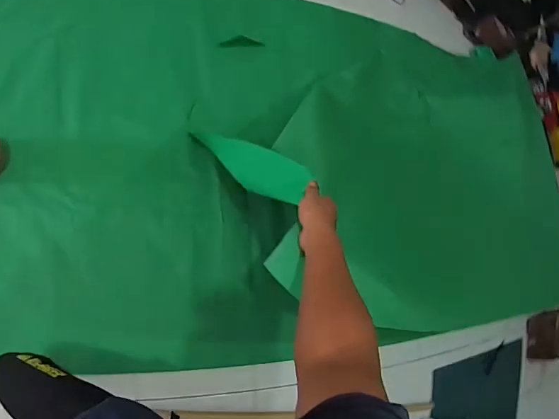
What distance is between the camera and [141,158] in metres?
1.314

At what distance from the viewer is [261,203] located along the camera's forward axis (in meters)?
1.544

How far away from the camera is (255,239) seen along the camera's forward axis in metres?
1.485

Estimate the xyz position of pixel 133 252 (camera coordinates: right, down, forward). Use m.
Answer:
(-0.428, 0.126, 1.223)

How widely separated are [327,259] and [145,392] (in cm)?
84.9

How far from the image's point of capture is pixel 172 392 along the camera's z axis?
1.138m

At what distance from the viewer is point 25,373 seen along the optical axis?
23.05 inches

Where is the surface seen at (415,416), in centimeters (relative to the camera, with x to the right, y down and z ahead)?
(65.7, 82.3, 165.7)

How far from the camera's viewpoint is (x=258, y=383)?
133.4 cm

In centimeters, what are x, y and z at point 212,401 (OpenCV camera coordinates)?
(-15.5, 52.9, 112.5)

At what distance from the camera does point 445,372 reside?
1.620 m

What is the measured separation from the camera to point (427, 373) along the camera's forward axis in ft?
5.568

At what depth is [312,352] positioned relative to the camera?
41.3cm
